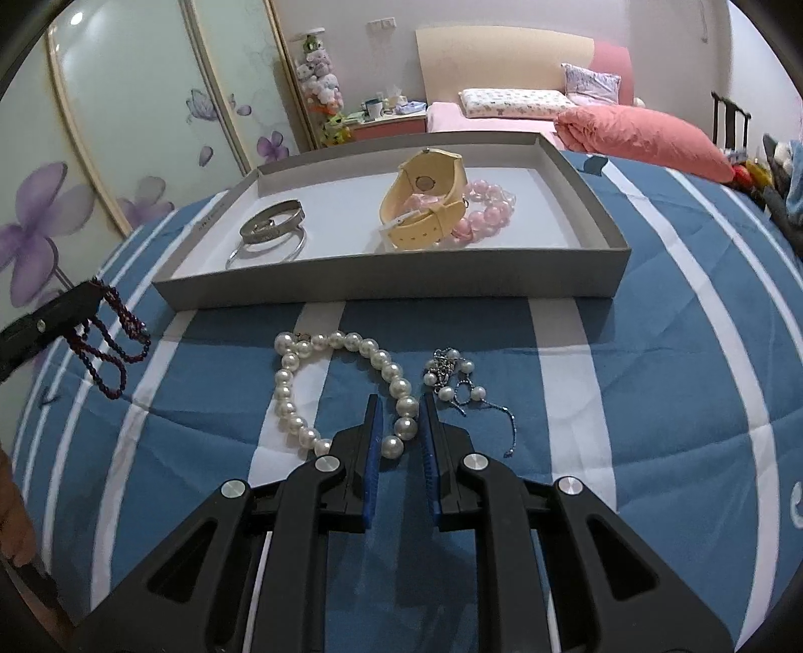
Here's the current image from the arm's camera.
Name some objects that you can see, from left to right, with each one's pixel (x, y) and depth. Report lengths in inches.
1. silver bangle: [260, 228]; 10.3 in
2. white pearl necklace: [293, 349]; 6.2 in
3. nightstand: [389, 125]; 61.8 in
4. beige wristwatch: [432, 172]; 8.0 in
5. pink blanket: [441, 116]; 55.9 in
6. silver pearl bracelet: [445, 363]; 5.4 in
7. white patterned pillow: [477, 102]; 51.5 in
8. pink bead bracelet: [499, 204]; 8.0 in

